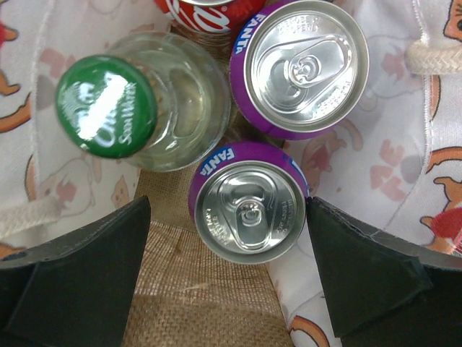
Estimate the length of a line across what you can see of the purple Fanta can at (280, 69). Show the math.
Real span ≈ 5.9 cm
Edges: (230, 69), (367, 69)
Span in the image = 367 - 230 = 137 px
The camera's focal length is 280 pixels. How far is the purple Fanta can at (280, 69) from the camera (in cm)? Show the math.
Depth = focal length * real span / span in the image = 280 * 5.9 / 137 = 12.1 cm
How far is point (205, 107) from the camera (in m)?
0.117
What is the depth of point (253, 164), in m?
0.138
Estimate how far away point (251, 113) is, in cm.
12.8
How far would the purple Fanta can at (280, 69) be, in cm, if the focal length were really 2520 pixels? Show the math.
Depth = focal length * real span / span in the image = 2520 * 5.9 / 137 = 108.5 cm
